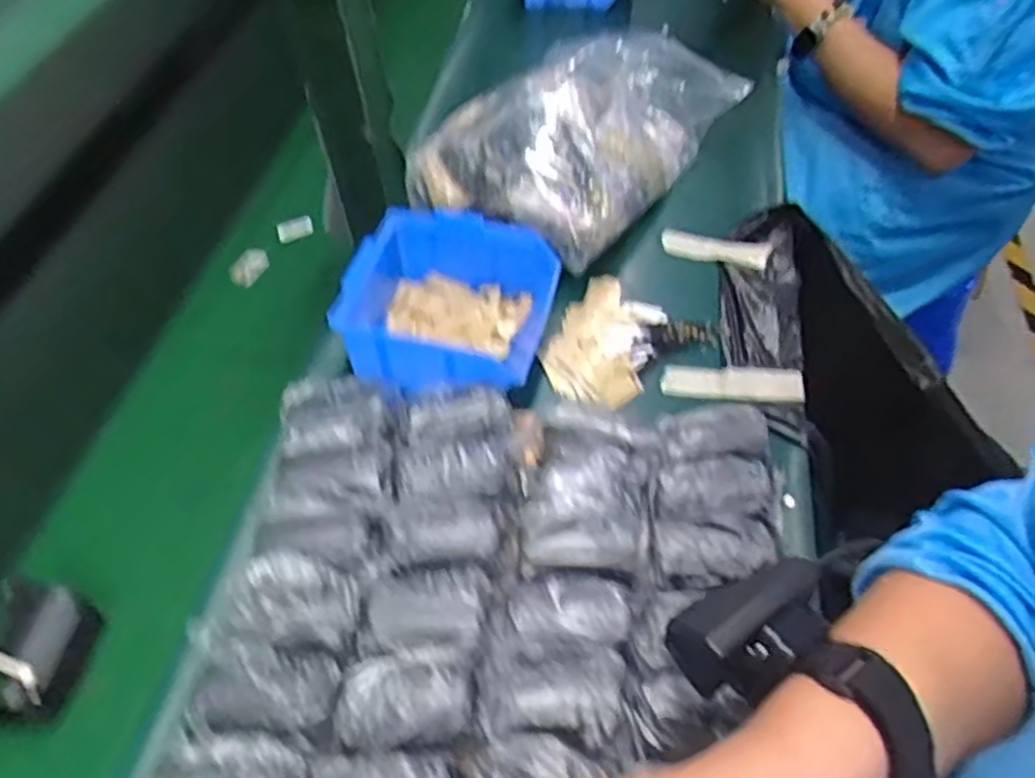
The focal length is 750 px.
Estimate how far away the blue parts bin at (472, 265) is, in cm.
55.0
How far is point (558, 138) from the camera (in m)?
0.633
